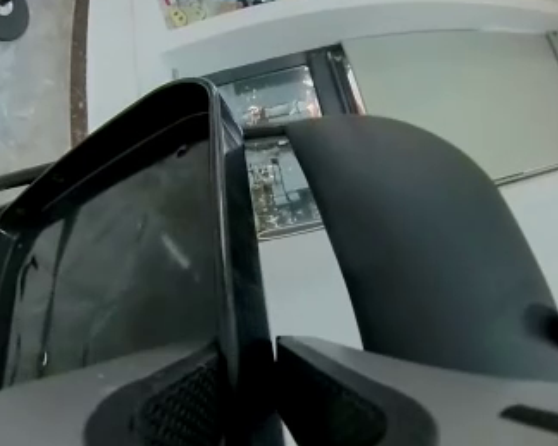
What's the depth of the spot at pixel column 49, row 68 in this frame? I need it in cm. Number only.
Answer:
68.1
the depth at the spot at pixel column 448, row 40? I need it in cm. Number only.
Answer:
95.8
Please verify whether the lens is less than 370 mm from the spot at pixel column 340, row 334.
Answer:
nope
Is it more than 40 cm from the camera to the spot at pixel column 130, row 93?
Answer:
yep
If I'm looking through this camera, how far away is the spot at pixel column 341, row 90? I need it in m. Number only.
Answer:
1.048
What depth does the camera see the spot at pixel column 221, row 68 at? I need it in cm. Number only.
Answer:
100.2
